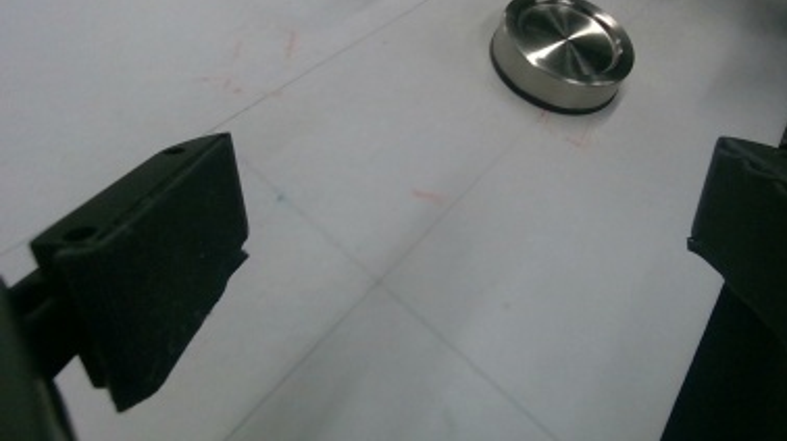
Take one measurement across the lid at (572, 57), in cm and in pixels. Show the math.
Actual span: about 6.7 cm
Opposite edges: (500, 22), (621, 82)
Apparent span = sqrt((621 - 500)^2 + (82 - 22)^2) = 135 px
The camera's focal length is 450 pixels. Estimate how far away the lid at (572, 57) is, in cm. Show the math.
Distance from the camera = focal length * actual span / apparent span = 450 * 6.7 / 135 = 22.3 cm
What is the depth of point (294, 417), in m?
0.133
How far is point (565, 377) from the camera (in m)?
0.157
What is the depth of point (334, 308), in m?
0.153
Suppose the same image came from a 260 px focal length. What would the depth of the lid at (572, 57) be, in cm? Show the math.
Distance from the camera = focal length * actual span / apparent span = 260 * 6.7 / 135 = 12.9 cm
